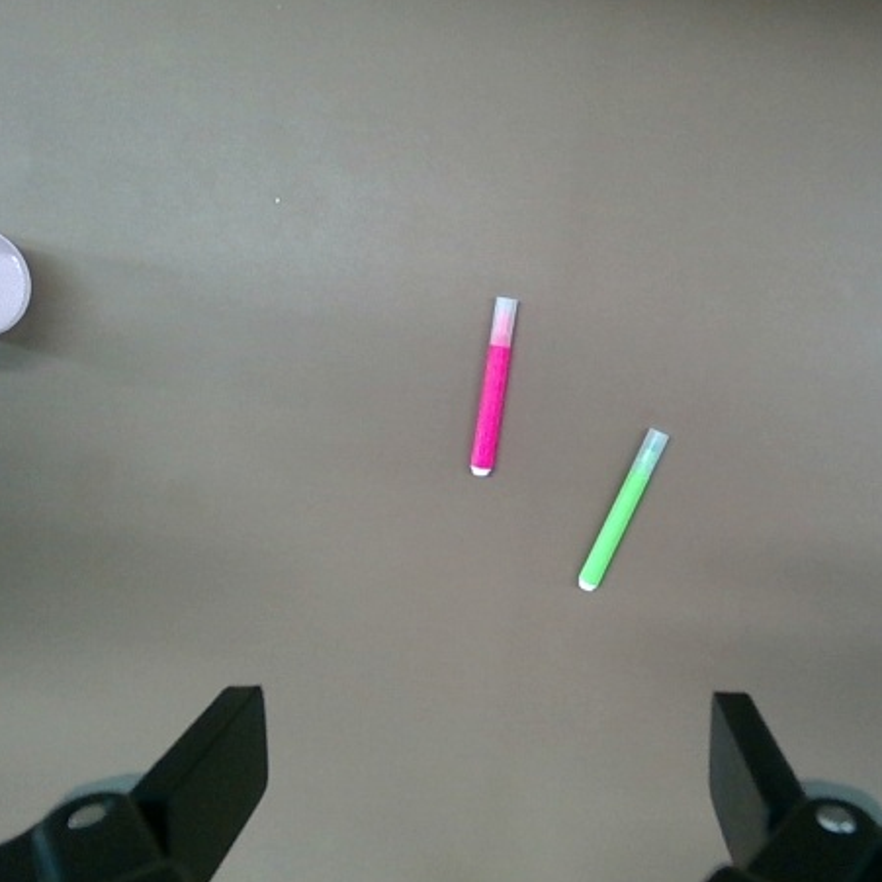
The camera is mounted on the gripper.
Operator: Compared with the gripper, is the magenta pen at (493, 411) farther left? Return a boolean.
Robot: true
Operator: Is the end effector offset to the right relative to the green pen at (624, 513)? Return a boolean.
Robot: false
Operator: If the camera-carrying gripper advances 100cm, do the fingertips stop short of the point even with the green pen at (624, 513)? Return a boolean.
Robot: false
